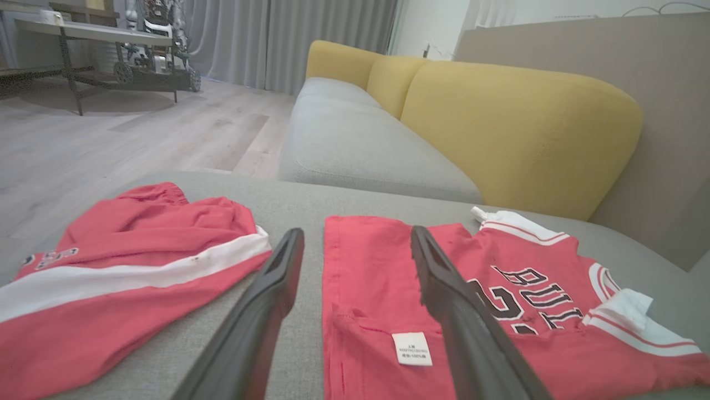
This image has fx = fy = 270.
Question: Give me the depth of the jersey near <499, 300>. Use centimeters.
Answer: Close to 29.3 centimeters.

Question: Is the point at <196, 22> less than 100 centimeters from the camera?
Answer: No

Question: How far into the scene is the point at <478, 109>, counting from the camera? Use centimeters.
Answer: It's about 91.3 centimeters away.

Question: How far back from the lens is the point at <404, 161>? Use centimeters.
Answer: Estimated at 75.5 centimeters.

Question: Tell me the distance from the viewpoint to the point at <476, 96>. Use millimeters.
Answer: 933 millimeters or so.

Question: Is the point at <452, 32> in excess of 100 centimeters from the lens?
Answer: Yes

